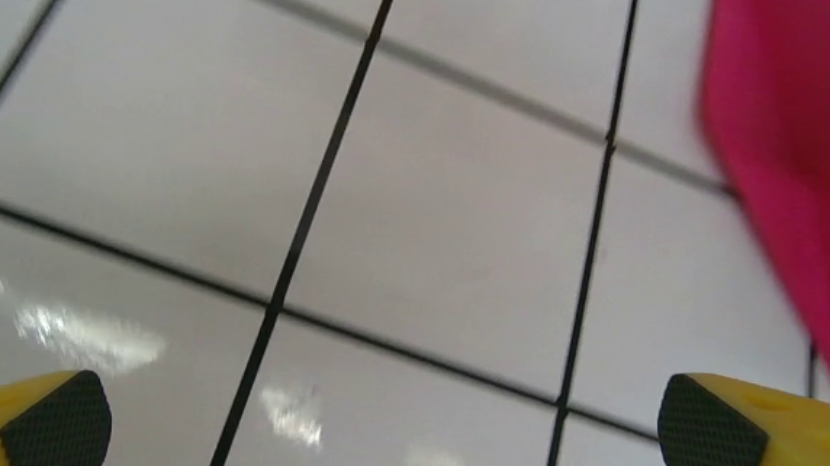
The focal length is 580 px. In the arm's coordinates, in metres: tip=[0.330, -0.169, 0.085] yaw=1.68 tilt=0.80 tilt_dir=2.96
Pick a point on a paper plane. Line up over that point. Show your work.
Paper plane: at (787, 129)
Where the gripper would land: (303, 383)
Offset right in the picture ≈ 0.204 m
Offset up in the picture ≈ 0.102 m
Picture right, in the arm's axes = (cos(yaw), sin(yaw)) = (cos(1.68), sin(1.68)) = (-0.109, 0.994)
Picture up, in the arm's axes = (-sin(yaw), cos(yaw)) = (-0.994, -0.109)
Move = offset right × picture right + offset up × picture up = 0.204 × (-0.109, 0.994) + 0.102 × (-0.994, -0.109) = (-0.124, 0.192) m
New position = tip + move = (0.330, -0.169) + (-0.124, 0.192) = (0.206, 0.023) m
Distance to move = √((-0.124)² + 0.192²) = 0.229 m
Lined up already (within 0.02 m)? 0.229 ≥ 0.02, so no
